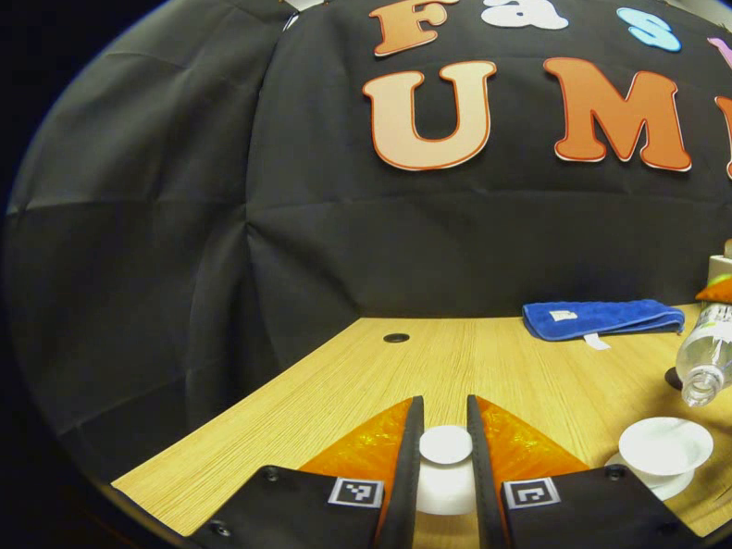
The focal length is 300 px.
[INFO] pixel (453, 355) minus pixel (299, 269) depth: -26.1 cm.
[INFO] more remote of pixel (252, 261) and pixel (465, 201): Pixel (252, 261).
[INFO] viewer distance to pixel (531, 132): 50.4 cm.
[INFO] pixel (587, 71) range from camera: 37.8 cm.
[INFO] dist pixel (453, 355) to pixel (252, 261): 55.4 cm.
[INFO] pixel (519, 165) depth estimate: 54.0 cm.
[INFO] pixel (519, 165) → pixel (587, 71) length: 34.7 cm.
